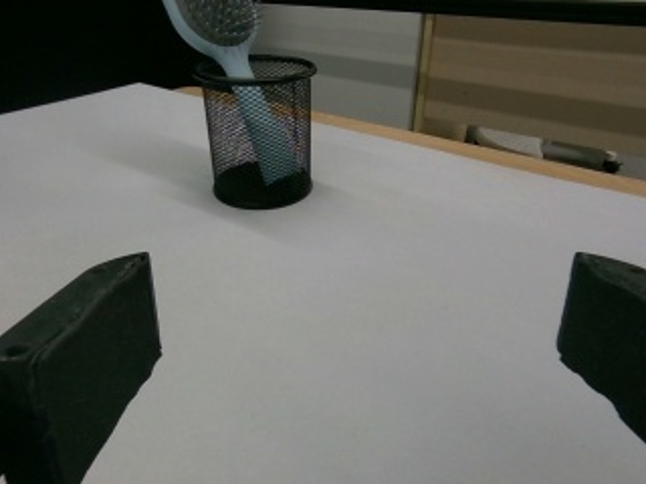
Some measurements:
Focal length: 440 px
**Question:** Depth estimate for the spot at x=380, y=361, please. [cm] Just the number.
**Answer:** 21.2

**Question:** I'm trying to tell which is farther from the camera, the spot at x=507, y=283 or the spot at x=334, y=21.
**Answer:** spot at x=334, y=21

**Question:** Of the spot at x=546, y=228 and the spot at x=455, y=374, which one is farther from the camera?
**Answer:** spot at x=546, y=228

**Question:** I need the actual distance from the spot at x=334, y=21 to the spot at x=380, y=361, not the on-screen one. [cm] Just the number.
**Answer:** 155.6

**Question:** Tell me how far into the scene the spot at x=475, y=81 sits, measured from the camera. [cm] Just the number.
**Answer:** 140.0

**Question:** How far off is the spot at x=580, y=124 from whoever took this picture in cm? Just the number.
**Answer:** 128.9

